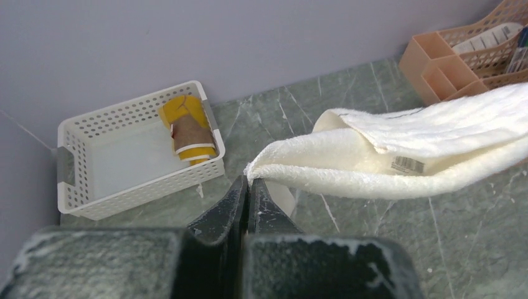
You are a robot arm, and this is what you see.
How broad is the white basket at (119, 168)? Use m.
Something like 0.300 metres.
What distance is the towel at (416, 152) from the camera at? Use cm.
The depth is 18.4 centimetres.
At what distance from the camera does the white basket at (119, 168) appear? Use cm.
Looks like 57.1 centimetres.
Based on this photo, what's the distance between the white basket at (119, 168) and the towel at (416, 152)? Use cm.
Close to 56.7 centimetres.
